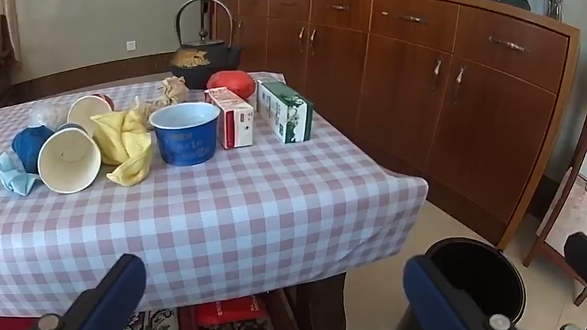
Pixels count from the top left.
> Suppose the black iron kettle and the tipped paper cup swapped positions. From the camera's view, which side of the black iron kettle would the tipped paper cup sit on, right or left?
right
> Cutting a strip off one side of this photo to lose the tipped paper cup but keep the black iron kettle, which side should I cut, left or right?
left
> If a fog effect that thickens with distance were added to this image, which of the tipped paper cup or the black iron kettle would look more washed out?
the black iron kettle
